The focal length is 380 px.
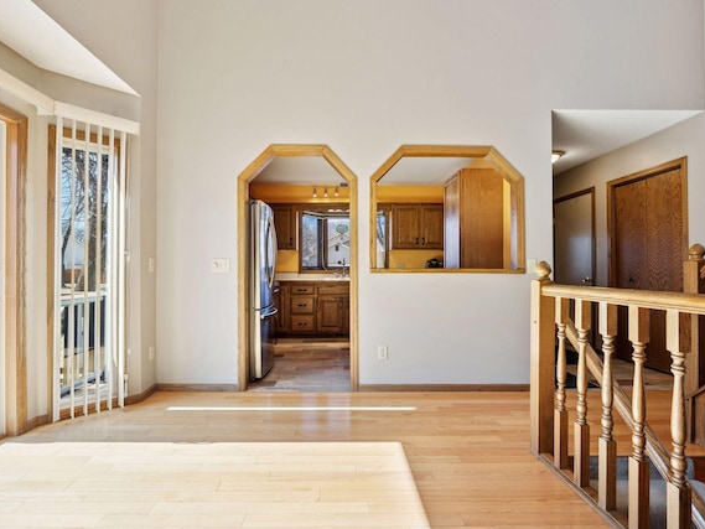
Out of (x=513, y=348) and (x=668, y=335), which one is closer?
(x=668, y=335)

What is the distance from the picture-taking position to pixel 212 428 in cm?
244

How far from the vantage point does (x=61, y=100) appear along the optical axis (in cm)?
260

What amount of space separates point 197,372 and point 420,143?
2650 mm

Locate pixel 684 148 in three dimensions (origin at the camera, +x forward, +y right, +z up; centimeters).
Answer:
(346, 299, 105)

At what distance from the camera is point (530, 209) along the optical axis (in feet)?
10.5

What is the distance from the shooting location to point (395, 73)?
3.18 m

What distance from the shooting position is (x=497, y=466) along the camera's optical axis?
198 cm

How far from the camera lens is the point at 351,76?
3.17 meters

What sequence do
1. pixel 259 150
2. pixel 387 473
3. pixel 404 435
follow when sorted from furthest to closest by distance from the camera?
pixel 259 150
pixel 404 435
pixel 387 473

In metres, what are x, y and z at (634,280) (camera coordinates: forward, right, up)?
(4.07, 2.99, -0.17)

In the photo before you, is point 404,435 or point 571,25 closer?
point 404,435

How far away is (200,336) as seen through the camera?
3174 mm

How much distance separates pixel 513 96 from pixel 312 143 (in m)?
1.72

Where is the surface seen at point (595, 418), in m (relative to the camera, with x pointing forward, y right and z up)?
(2.69, 1.70, -1.07)

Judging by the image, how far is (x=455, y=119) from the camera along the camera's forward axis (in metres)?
3.20

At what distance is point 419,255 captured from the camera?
6193 millimetres

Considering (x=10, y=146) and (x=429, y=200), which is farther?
(x=429, y=200)

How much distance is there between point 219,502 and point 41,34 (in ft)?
8.60

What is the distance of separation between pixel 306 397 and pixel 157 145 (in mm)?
2370

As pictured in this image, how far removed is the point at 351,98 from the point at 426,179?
263 centimetres

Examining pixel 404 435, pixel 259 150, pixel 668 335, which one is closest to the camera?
pixel 668 335

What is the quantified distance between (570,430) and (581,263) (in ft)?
9.92
